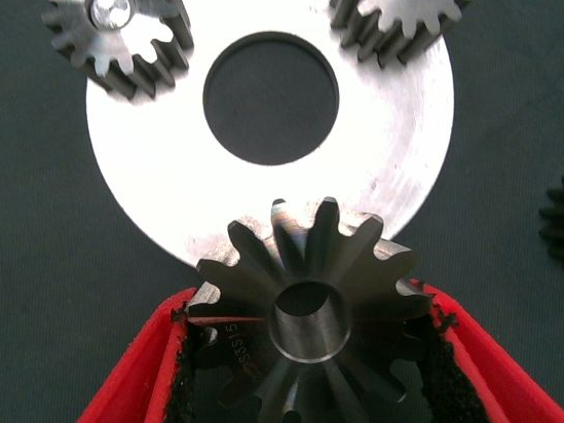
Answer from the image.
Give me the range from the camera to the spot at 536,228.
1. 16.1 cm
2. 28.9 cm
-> 1.
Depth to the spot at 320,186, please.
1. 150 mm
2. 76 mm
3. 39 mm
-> 1.
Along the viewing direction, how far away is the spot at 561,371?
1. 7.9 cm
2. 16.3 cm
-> 2.
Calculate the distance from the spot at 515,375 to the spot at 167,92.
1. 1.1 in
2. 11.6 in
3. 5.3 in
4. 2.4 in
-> 3.
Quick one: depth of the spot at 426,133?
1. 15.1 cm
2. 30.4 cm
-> 1.
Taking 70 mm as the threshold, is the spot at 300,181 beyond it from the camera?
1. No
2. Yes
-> 2.
